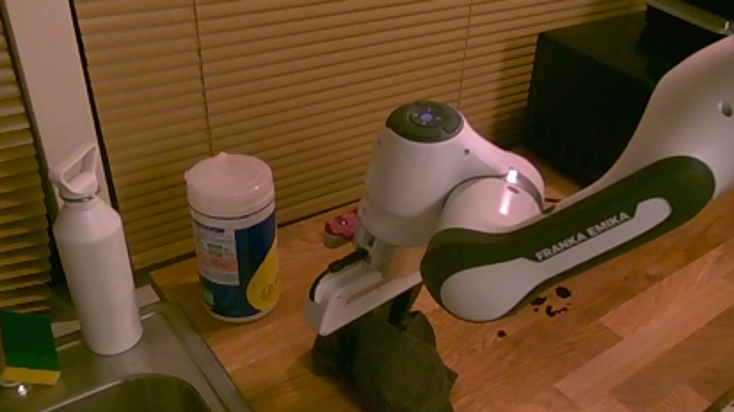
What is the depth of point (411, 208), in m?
0.674
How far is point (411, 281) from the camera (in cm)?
82.3
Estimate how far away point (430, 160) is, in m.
0.639
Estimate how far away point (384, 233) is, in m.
0.706
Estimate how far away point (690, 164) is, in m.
0.533
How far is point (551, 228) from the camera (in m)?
0.569
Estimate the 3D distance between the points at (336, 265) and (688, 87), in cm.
37.0
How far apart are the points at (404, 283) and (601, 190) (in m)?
0.319
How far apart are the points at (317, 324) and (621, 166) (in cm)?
36.7
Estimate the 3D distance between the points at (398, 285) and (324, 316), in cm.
10.4
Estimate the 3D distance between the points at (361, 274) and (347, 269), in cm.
1.6
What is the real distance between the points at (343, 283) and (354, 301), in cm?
4.1
